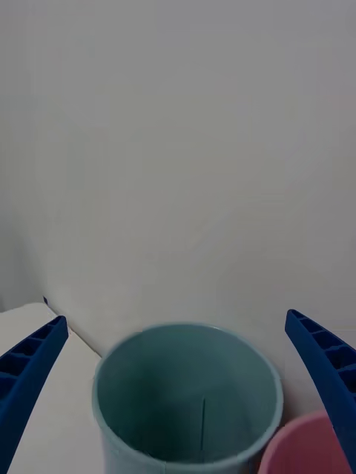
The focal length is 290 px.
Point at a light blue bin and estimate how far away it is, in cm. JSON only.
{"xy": [149, 401], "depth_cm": 34.1}
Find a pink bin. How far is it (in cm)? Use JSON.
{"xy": [311, 451], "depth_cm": 22.2}
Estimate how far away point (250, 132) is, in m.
0.266
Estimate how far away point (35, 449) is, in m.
0.414
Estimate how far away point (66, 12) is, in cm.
44.6
